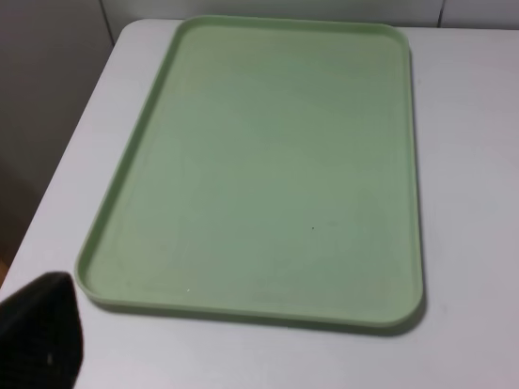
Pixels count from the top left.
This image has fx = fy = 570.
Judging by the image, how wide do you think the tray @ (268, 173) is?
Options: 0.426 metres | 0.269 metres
0.269 metres
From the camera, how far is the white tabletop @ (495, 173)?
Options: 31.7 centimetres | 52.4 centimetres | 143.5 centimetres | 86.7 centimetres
52.4 centimetres
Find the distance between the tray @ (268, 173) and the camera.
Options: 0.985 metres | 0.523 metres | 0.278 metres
0.523 metres
